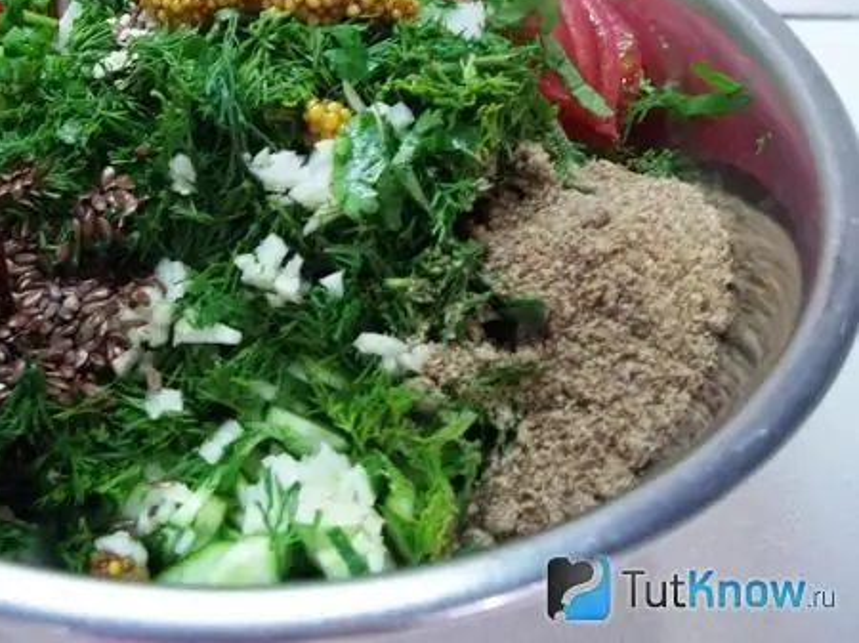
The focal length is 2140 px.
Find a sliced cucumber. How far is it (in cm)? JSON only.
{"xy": [228, 563], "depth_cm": 42.1}
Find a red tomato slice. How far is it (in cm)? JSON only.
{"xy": [604, 50], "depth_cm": 51.1}
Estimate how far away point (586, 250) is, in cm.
46.1
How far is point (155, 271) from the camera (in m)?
0.468
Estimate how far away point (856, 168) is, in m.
0.455
